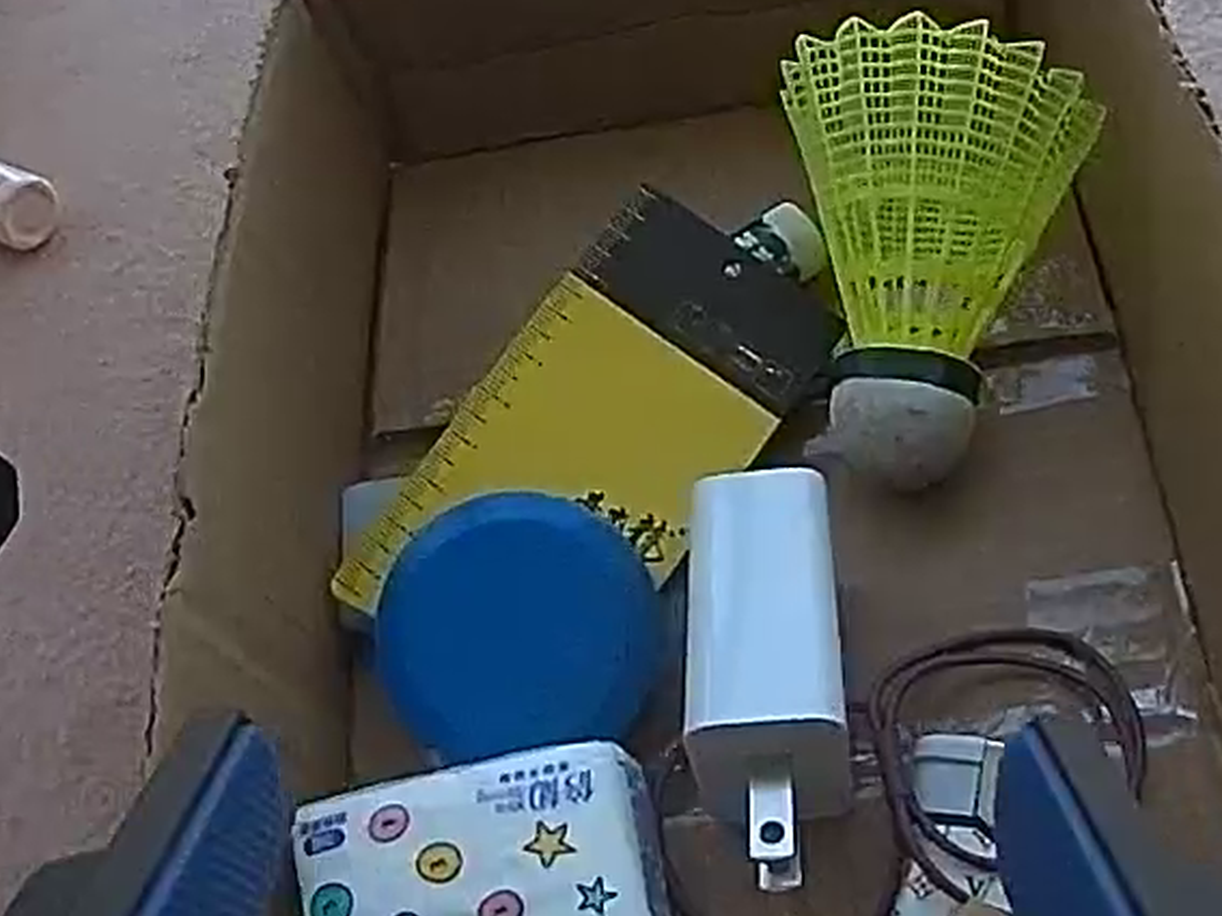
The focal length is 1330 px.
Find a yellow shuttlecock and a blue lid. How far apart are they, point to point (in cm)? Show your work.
Yellow shuttlecock: at (942, 145), depth ≈ 22.9 cm
Blue lid: at (522, 611), depth ≈ 22.4 cm
Difference across the image ≈ 10.9 cm
Depth difference = 22.9 - 22.4 = 0.5 cm
Distance = √(difference across the image² + depth difference²) = √(10.9² + 0.5²) = 10.9 cm
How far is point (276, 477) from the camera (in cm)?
23.4
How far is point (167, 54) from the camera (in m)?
0.38
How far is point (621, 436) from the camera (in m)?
0.25
